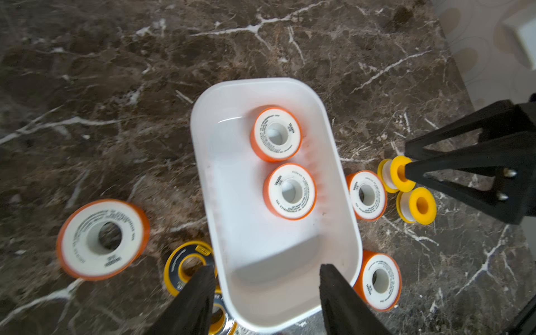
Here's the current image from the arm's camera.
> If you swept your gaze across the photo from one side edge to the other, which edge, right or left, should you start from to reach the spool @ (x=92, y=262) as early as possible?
left
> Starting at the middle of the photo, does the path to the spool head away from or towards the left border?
towards
